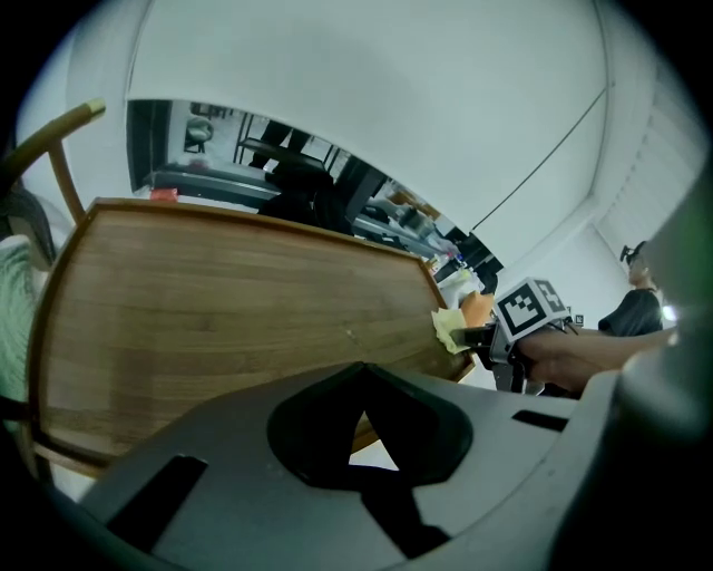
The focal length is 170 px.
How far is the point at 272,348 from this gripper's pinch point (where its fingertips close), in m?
0.105

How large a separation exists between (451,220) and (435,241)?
775 mm

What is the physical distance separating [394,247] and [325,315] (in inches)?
30.86

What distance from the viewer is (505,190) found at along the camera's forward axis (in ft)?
2.447

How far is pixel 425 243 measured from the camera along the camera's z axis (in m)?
1.364

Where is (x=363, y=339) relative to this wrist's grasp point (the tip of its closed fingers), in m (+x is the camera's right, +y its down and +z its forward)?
(-0.003, 0.022, 0.107)

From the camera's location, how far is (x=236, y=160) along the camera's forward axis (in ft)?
2.823

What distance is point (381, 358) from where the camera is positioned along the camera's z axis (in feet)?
0.705

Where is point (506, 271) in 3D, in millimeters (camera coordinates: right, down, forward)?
(2244, -181, 2106)

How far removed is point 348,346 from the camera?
0.200 metres

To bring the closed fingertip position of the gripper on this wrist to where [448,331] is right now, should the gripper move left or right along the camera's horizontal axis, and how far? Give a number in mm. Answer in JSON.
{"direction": "right", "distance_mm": 170}

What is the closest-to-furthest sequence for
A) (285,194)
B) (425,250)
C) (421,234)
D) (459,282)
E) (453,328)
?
(453,328), (285,194), (459,282), (425,250), (421,234)

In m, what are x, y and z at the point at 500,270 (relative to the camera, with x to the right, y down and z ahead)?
(2.165, -0.198, 2.149)

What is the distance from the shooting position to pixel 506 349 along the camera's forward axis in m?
0.173

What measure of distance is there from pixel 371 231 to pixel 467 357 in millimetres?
770

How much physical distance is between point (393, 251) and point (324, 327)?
237 millimetres

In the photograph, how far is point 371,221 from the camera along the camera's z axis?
3.296 ft

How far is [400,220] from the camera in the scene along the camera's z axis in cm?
138.3

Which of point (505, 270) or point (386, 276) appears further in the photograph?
point (505, 270)

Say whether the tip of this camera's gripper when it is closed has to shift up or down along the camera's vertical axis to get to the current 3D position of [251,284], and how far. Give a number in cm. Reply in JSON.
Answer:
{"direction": "up", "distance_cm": 5.2}

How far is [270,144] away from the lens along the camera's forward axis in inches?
37.70

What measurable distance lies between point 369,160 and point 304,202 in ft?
0.889

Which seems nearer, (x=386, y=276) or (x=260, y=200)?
(x=386, y=276)

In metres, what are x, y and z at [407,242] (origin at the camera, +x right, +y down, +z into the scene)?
(0.340, -0.296, 1.176)

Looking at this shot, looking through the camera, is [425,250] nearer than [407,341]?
No

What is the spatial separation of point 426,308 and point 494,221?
3.773 feet

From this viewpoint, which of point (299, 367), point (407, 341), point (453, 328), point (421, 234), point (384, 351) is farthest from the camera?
point (421, 234)
